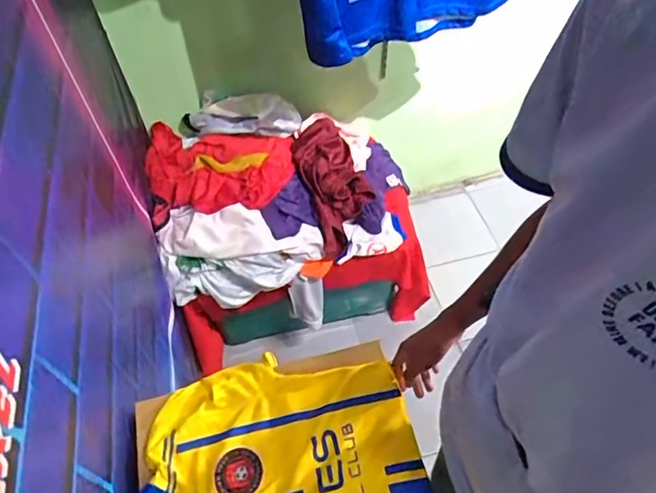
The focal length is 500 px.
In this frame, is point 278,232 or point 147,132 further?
point 147,132

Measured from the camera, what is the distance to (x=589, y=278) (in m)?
0.309

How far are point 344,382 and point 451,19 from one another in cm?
79.5

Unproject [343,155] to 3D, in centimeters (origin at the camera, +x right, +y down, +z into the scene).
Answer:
(4.2, -24.4, 136.0)

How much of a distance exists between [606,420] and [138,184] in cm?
108.7

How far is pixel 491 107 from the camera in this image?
6.050ft

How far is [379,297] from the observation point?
159.5cm

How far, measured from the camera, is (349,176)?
133.9cm

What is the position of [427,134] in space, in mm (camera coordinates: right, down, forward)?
(354, -399, 1794)

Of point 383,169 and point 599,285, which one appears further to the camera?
point 383,169

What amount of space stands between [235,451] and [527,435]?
48.0 centimetres

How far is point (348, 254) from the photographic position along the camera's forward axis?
1306 mm

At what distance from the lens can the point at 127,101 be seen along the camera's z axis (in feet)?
4.152

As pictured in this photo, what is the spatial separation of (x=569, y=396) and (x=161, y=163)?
4.058 feet

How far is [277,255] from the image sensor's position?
1236 mm

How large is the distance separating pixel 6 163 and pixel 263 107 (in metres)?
0.632

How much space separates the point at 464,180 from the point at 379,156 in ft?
2.139

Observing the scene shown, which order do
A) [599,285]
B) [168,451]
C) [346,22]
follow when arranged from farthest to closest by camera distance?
[346,22], [168,451], [599,285]

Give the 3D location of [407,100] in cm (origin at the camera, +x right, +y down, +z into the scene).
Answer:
(26.2, -48.2, 166.7)

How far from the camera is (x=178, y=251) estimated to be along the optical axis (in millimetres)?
1198

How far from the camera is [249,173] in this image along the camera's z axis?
1250mm

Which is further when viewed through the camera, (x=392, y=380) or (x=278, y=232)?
(x=278, y=232)

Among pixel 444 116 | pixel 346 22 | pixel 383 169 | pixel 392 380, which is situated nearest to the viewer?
pixel 392 380
